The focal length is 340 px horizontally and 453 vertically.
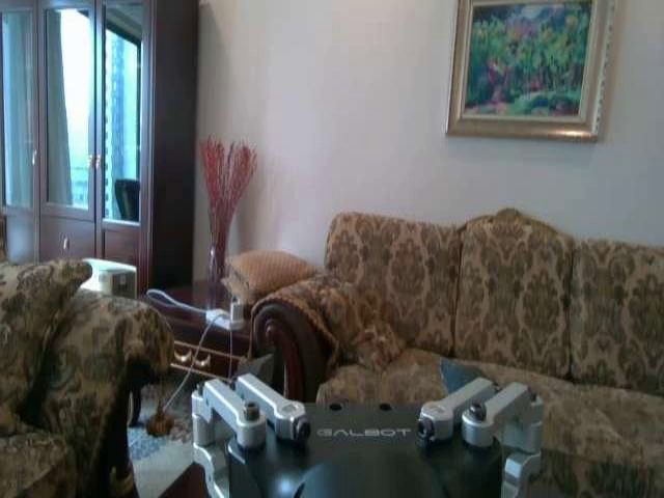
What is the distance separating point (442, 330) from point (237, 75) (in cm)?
189.1

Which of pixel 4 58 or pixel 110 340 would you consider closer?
pixel 110 340

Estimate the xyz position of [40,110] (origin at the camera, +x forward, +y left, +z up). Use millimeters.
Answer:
(2345, 2072, 753)

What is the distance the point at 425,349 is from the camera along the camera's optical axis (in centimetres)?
173.3

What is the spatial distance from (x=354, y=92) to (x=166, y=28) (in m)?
1.249

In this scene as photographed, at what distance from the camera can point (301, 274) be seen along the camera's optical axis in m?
1.928

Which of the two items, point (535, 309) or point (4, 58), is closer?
point (535, 309)

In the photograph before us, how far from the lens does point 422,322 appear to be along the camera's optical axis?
175.1 centimetres

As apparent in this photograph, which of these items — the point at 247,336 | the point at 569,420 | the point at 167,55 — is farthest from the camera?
the point at 167,55

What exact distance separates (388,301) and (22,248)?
2697 mm

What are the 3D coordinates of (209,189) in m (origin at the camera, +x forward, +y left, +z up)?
(2.220, 0.840, 0.320)

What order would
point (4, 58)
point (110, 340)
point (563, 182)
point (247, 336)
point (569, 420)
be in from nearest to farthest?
point (110, 340) → point (569, 420) → point (247, 336) → point (563, 182) → point (4, 58)

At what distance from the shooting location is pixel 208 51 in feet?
8.050

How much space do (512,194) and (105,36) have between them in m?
2.670

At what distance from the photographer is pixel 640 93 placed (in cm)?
175.3

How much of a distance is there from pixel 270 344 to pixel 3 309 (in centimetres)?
81.4

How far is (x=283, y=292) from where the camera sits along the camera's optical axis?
1.463 meters

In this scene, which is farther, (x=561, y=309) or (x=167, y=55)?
(x=167, y=55)

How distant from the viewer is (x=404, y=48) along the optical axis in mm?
2070

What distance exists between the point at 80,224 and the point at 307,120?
1.658 meters

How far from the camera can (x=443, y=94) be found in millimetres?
2019

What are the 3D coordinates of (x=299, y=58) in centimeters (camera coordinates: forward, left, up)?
(225.8, 24.7, 98.4)

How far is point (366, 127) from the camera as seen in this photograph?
2.152 metres
